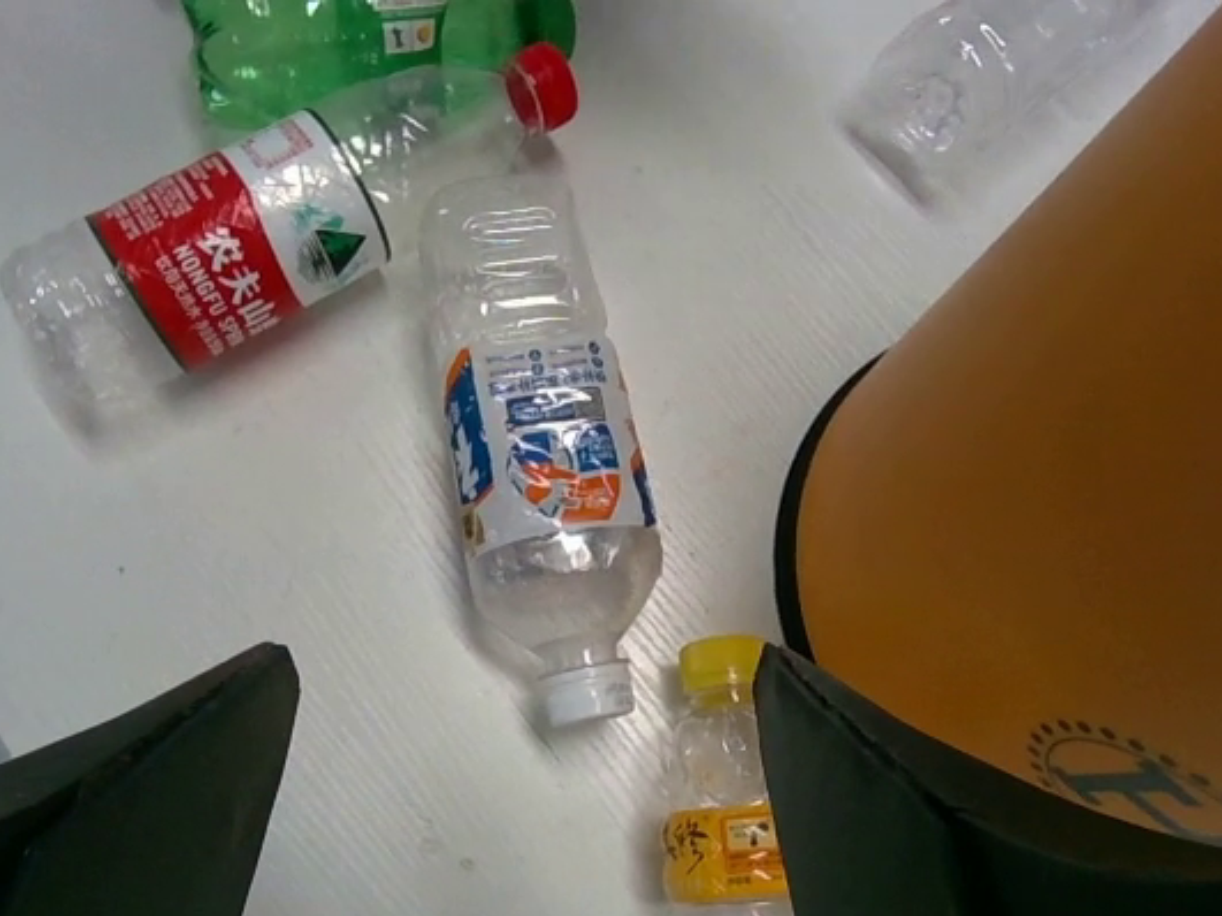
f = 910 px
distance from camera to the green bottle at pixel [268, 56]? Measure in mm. 339 millimetres
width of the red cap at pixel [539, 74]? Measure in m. 0.026 metres
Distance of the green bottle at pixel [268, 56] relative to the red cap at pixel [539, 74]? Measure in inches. 4.1 inches
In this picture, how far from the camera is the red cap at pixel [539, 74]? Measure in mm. 357 millimetres
